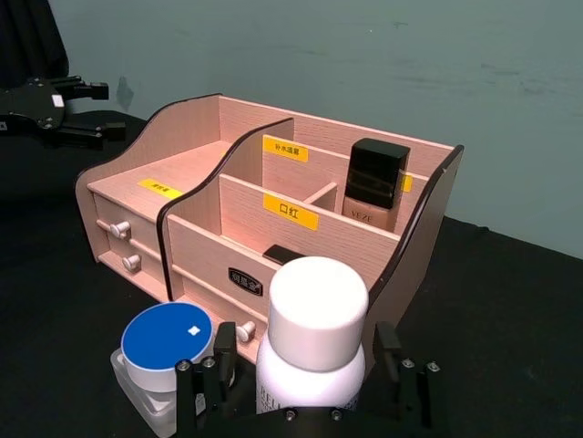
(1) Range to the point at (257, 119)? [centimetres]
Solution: 40.0 cm
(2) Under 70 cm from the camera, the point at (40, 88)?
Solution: yes
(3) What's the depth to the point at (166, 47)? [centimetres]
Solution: 67.5 cm
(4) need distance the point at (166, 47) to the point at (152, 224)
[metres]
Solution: 0.524 m
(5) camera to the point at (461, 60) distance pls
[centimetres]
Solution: 40.8 cm
